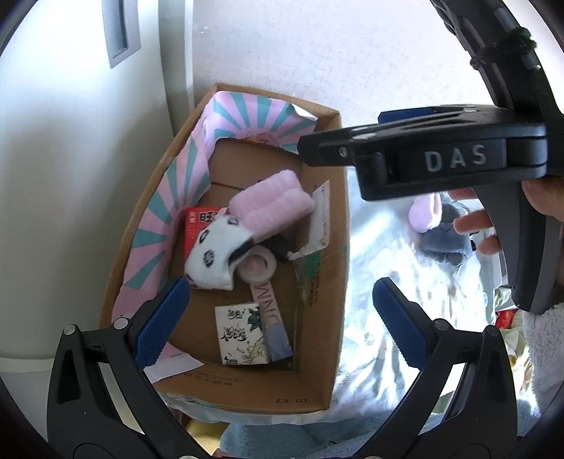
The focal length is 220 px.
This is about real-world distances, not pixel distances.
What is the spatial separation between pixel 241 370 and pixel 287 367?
0.052m

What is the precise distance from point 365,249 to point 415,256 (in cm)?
9.9

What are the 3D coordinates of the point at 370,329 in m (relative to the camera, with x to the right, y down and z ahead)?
(0.116, 0.139, 0.244)

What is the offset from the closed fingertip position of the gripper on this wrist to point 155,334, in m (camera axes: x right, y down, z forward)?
(-0.050, 0.009, -0.062)

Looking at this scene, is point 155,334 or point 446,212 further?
point 446,212

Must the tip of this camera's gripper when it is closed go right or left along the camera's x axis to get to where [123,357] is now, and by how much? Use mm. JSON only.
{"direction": "left", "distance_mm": 51}

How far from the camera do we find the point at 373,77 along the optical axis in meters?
0.221

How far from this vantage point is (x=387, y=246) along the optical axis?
29.3cm

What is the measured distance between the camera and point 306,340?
0.644 feet

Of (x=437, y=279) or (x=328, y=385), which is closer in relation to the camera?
(x=328, y=385)

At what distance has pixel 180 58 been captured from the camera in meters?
0.205

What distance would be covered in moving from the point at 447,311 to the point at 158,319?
1.344ft

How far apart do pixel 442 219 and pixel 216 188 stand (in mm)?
370

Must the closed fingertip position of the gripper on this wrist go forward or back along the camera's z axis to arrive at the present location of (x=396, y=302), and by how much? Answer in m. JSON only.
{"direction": "back", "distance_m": 0.052}

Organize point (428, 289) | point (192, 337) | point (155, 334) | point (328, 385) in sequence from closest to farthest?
point (155, 334), point (328, 385), point (192, 337), point (428, 289)

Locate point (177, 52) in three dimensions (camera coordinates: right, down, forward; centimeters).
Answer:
(-13.5, -22.1, 19.2)

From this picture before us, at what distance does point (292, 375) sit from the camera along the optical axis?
0.195 metres

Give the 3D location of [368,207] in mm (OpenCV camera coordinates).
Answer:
(132, -25, 314)

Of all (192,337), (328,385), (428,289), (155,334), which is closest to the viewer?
(155,334)

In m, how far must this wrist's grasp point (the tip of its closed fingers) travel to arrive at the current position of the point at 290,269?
0.123

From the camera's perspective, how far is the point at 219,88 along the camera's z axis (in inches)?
9.88

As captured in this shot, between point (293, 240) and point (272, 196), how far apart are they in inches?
2.53

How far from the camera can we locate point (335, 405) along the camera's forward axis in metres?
0.201

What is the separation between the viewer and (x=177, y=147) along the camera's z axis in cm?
19.7

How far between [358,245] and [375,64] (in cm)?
24.6

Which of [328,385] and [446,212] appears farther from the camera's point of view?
[446,212]

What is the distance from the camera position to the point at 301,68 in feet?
0.760
